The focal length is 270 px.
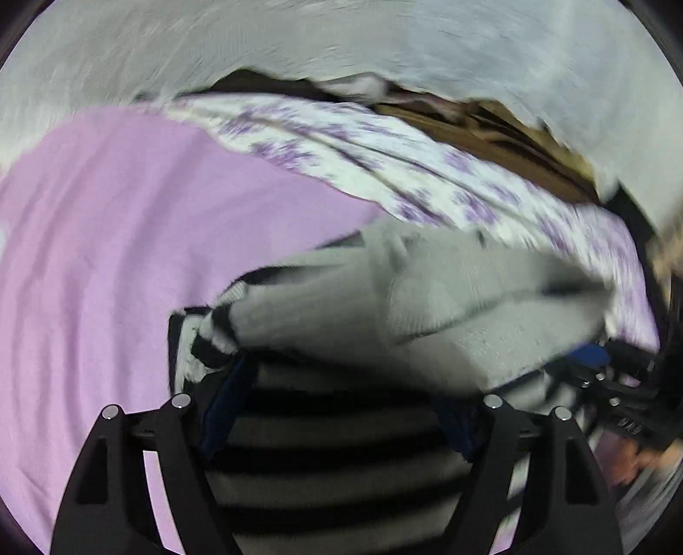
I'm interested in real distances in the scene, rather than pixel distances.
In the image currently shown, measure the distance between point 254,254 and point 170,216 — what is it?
0.089m

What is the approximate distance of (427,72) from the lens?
0.340m

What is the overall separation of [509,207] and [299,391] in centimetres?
32.6

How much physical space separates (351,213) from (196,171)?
0.166m

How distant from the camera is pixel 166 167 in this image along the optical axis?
0.730ft

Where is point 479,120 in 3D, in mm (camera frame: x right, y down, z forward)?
(281, -319, 419)

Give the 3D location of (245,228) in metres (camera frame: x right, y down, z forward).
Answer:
(-0.078, -0.040, 0.205)

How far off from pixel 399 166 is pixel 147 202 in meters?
0.269

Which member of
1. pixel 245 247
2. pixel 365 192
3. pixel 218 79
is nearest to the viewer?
pixel 245 247

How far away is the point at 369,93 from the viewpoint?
0.397m

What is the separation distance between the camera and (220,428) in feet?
0.235

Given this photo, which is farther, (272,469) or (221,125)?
(221,125)

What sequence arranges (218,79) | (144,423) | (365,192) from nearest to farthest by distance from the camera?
(144,423) < (365,192) < (218,79)

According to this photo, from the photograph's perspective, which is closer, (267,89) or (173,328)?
(173,328)

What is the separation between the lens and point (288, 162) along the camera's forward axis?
10.38 inches

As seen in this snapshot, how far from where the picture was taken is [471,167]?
309mm

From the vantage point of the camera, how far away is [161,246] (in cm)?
17.4

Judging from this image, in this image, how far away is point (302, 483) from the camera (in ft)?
0.325

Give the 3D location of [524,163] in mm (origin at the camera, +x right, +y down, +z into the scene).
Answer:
(412, -257, 454)

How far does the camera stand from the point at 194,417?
0.067 meters

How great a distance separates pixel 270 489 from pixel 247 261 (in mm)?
152

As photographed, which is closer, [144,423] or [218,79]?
[144,423]

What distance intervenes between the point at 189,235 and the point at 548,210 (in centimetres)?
48.7
